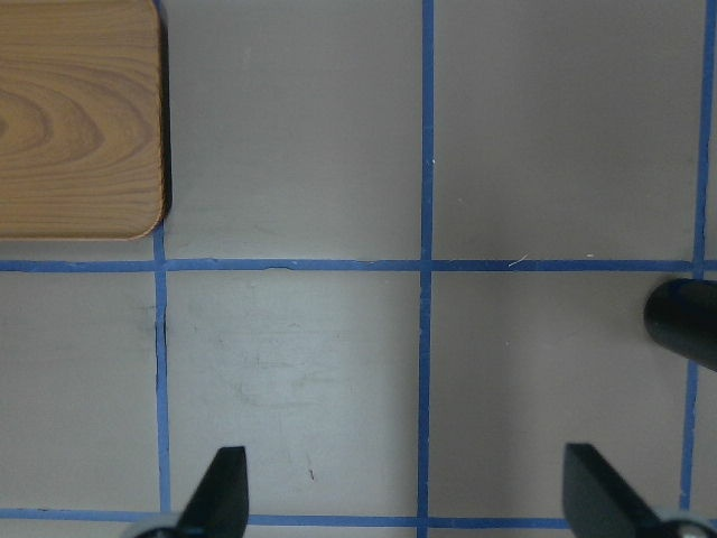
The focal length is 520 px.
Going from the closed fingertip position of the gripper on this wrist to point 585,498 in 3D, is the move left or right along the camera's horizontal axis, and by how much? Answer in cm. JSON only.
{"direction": "right", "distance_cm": 4.5}

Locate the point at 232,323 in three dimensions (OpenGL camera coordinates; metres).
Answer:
(-0.120, -0.051, -0.473)

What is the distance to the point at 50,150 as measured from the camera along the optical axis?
0.462 meters

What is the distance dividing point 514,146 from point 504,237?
0.262 ft

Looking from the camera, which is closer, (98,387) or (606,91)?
(606,91)

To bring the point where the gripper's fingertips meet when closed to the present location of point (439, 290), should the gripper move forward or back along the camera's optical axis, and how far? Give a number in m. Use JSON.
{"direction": "forward", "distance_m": 0.306}

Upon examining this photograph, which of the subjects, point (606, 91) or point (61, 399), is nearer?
point (606, 91)

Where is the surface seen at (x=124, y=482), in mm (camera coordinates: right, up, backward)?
(-224, -202, -486)

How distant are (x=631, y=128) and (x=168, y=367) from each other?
1.528 ft

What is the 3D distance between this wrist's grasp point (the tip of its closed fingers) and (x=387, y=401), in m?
0.321

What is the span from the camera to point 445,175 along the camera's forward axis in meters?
0.459

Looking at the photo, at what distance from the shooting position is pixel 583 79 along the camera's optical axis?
0.450 meters

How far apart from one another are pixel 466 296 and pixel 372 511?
0.718 feet

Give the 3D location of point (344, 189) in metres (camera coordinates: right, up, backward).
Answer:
(-0.017, 0.070, -0.462)

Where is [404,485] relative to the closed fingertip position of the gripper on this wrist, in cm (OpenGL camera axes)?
(2.7, -14.3, -31.9)

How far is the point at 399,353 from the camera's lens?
1.545 feet

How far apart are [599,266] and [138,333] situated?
422mm

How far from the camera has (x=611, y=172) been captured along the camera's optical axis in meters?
0.455

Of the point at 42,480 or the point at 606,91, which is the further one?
the point at 42,480

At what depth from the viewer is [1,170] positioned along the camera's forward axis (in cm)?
46.4

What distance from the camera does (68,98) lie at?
459mm

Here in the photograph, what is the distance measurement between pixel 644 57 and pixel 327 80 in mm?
276

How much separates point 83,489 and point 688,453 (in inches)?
22.16

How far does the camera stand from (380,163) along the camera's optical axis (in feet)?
1.507

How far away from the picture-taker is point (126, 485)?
0.486 meters
